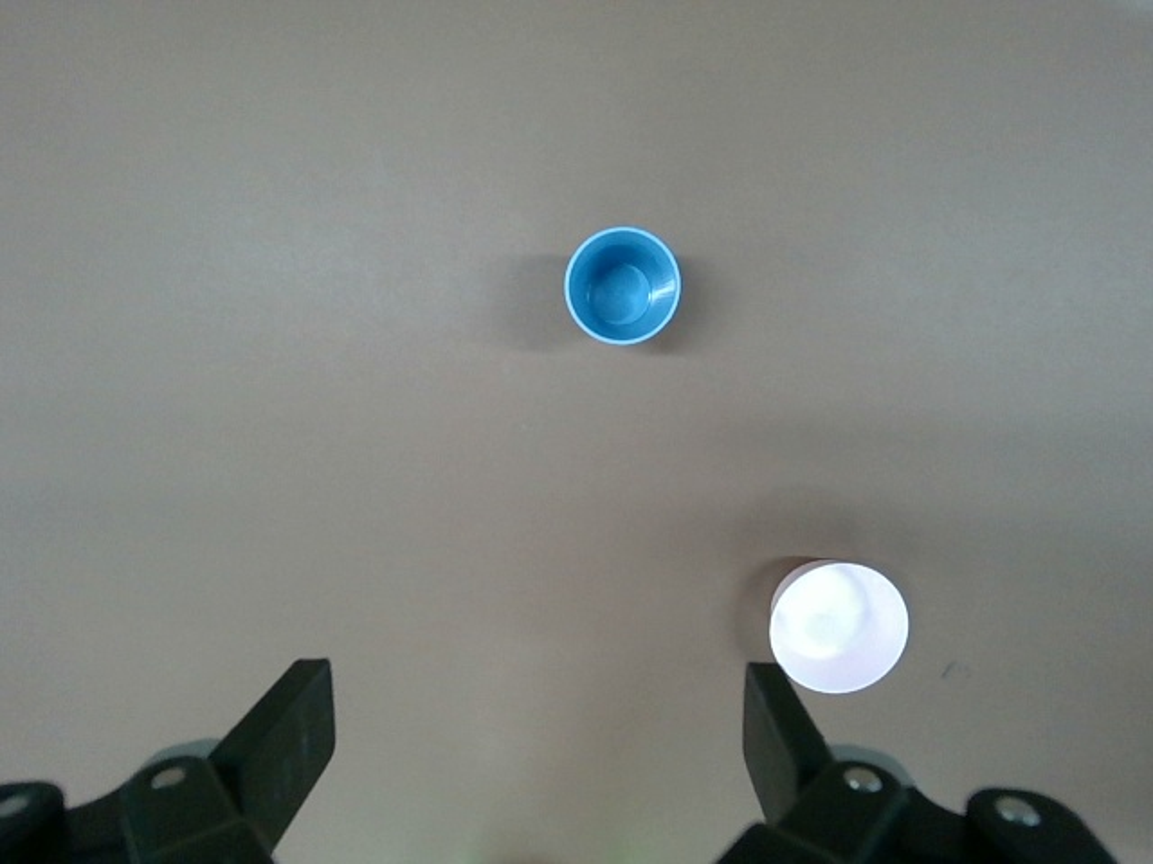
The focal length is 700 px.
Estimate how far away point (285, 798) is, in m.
0.129
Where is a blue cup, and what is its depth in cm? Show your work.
Pixel: (622, 278)
Edge pixels: (566, 286), (680, 286)
Size in the image = 680 − 566 = 114 px
Real size ≈ 8.7 cm
Depth = focal length × real size / size in the image = 700 × 8.7 / 114 = 53.4 cm
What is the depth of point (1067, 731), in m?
0.652
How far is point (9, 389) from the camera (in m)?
0.633
